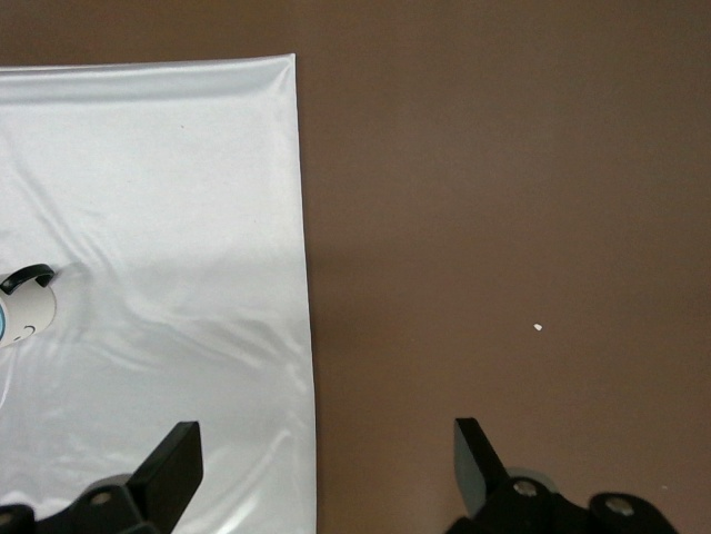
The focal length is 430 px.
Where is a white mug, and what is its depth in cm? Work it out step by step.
Position in the image: (28, 303)
Edge pixels: (28, 266), (28, 336)
Size in the image = 336 − 266 = 70 px
Physical size ≈ 9.0 cm
Distance = focal length × physical size ÷ size in the image = 430 × 9.0 ÷ 70 = 55.3 cm
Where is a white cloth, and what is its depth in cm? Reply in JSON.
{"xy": [151, 183], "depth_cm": 55.8}
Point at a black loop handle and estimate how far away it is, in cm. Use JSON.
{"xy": [40, 272], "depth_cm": 56.0}
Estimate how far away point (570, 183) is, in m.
0.538
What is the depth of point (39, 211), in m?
0.567
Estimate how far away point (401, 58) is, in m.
0.524
